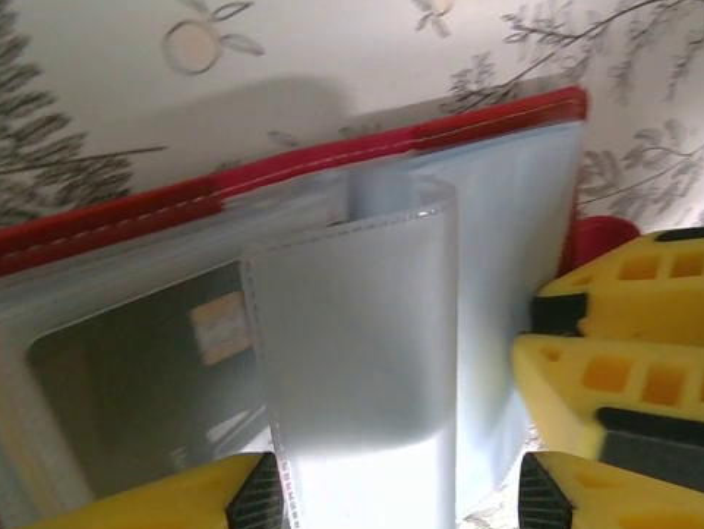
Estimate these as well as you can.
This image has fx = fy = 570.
What's nearer the camera in this picture, point <517, 425> or point <87, 119>?
=> Point <87, 119>
Compute the norm of the vector from point <87, 119> to point <59, 365>. Use centimetres. Roughly is fine.
=> Roughly 4 cm
If I'm looking through this camera, how far away is the dark card at <138, 386> (centimetres)? Roughly is fine.
=> Roughly 10 cm
How far is point <354, 296> from me, looking through this camera (centimetres)? Roughly is fine.
=> Roughly 8 cm
the camera and point <144, 359> less than 4 cm apart?
=> No
